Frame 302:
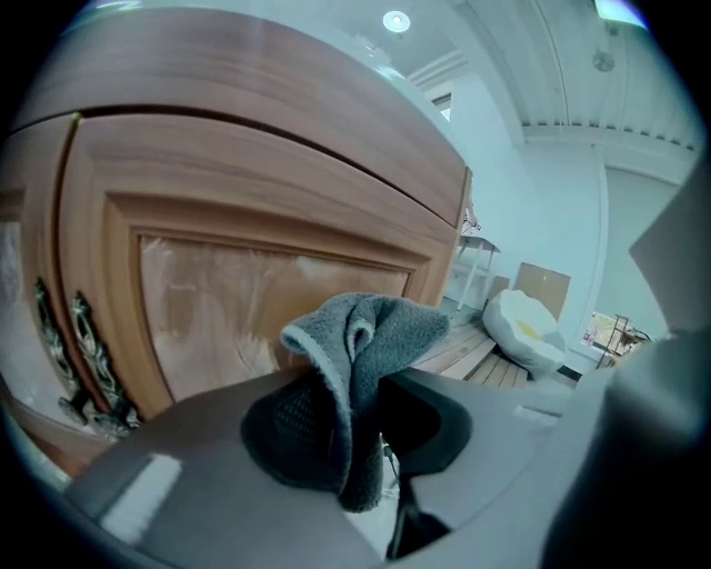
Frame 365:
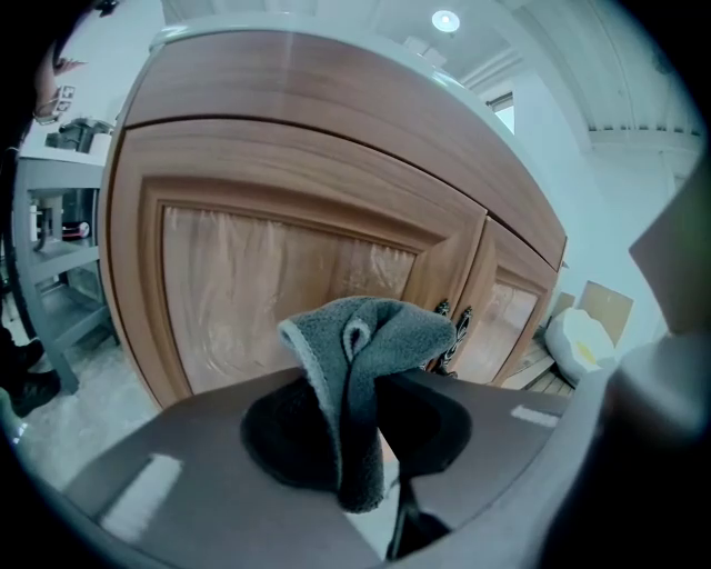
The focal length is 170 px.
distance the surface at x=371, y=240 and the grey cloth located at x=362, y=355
The distance is about 6.6 cm.
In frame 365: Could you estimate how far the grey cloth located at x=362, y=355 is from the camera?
It's roughly 6.5 cm from the lens.
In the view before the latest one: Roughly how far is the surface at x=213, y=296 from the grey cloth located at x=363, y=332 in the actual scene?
~7.4 cm
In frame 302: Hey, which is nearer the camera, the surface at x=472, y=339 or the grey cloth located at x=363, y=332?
The grey cloth located at x=363, y=332.
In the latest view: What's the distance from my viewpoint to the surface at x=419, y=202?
Roughly 9.4 cm.
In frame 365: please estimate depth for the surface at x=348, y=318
7.3 cm, roughly.
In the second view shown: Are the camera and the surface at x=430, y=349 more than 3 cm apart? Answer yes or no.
yes
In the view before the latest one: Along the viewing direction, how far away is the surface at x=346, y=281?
The surface at x=346, y=281 sits about 10.7 cm away.
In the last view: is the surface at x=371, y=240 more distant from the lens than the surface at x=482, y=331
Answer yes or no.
no
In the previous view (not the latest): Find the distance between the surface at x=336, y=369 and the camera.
6.0 cm.
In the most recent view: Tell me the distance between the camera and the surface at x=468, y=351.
Roughly 17.4 cm.
